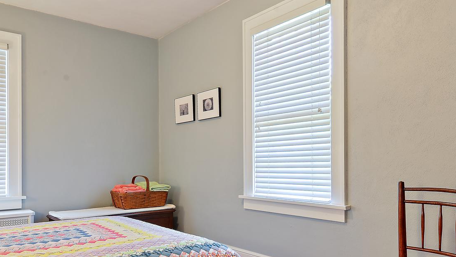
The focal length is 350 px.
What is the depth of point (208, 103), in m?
3.410
